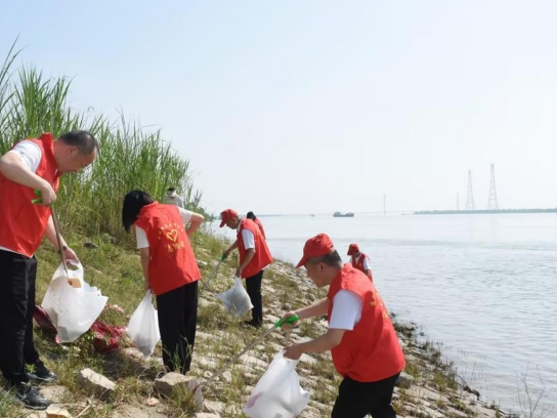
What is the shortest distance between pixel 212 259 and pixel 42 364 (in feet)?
27.4

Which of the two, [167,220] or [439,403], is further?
[439,403]

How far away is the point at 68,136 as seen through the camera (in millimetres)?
3522

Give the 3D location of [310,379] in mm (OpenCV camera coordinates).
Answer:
(311, 1667, 5546)

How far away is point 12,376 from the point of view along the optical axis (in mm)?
3293

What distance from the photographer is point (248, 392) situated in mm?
4507

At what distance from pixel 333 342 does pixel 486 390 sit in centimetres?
474

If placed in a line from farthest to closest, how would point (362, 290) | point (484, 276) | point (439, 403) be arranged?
point (484, 276) > point (439, 403) > point (362, 290)

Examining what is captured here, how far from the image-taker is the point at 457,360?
8.41 meters

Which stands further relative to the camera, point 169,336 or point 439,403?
point 439,403

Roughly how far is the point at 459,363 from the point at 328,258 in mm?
5683

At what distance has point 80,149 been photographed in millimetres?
3512

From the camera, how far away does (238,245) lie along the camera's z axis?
24.8 ft

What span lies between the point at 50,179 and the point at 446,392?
4963 mm

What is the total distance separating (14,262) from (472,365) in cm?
676

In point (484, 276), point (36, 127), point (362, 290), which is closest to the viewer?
point (362, 290)

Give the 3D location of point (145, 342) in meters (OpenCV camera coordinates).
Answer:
(-1.09, 1.10, 4.59)

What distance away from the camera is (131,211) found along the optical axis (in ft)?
14.3

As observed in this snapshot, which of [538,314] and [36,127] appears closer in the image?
[36,127]

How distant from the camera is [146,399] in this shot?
3.81 m

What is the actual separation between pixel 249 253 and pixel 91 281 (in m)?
1.97

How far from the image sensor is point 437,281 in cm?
1741

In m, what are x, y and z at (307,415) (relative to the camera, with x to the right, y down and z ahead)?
(0.22, 1.58, 4.32)
